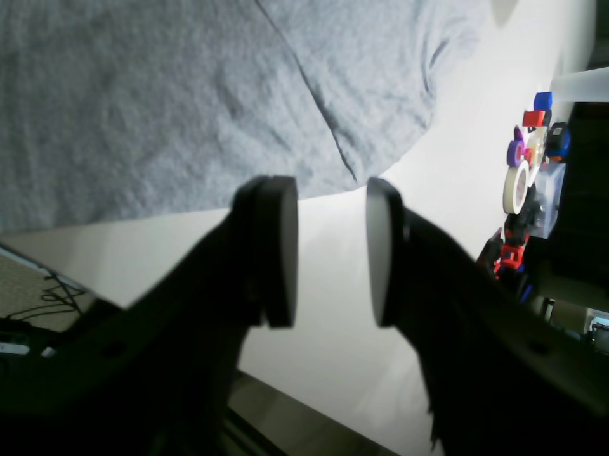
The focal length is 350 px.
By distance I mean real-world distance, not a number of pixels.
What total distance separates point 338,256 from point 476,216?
381mm

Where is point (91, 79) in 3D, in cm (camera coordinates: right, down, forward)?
(-9.5, -6.6, 16.2)

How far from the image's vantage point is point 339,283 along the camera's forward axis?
0.343 m

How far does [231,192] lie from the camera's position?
0.755 feet

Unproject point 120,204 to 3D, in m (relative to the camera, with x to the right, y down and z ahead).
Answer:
(-0.093, -0.012, 0.184)

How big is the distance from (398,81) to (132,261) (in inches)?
11.63

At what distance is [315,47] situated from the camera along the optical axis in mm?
257

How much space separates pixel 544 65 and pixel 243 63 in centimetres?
85.7

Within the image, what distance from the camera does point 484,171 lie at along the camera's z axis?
58.9 centimetres

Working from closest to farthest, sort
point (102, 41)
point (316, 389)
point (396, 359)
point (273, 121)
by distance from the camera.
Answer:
point (102, 41)
point (273, 121)
point (316, 389)
point (396, 359)

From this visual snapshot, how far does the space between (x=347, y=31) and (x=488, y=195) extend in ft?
1.549

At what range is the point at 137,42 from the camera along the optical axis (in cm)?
17.4

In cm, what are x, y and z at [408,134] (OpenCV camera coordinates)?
(11.7, -10.4, 38.0)

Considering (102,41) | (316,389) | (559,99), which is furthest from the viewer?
(559,99)

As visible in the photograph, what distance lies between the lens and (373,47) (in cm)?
30.7

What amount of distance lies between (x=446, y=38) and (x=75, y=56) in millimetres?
396

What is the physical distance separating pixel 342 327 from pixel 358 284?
1.87 inches

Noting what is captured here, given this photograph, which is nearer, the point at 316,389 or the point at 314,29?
the point at 314,29

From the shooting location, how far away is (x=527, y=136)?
0.709 m

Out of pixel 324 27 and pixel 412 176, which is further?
pixel 412 176

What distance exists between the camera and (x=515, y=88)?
637 millimetres

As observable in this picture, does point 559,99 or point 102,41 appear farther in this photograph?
point 559,99

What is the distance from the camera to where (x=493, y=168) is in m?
0.622
